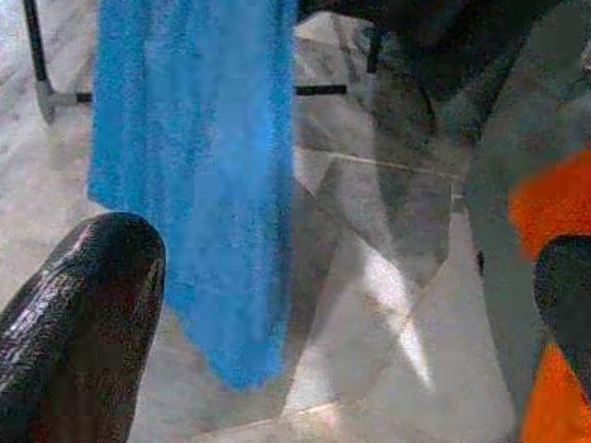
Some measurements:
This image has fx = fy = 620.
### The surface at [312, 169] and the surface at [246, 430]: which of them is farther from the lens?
The surface at [312, 169]

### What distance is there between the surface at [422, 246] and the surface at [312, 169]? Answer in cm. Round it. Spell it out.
Twenty-one centimetres

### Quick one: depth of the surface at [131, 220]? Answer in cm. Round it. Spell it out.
Nine centimetres

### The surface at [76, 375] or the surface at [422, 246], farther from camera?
The surface at [422, 246]

